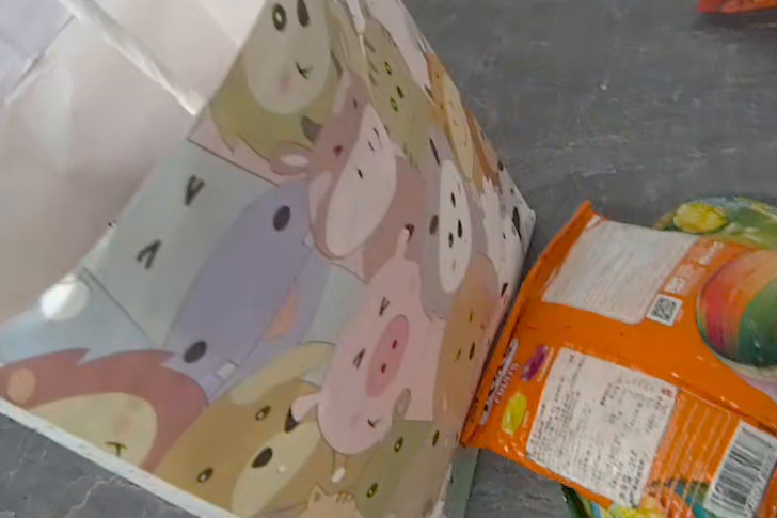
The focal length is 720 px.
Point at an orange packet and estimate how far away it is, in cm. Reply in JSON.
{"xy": [669, 358], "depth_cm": 29.3}
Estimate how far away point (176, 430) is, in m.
0.181
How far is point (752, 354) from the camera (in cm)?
28.6
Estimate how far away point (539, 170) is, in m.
0.453
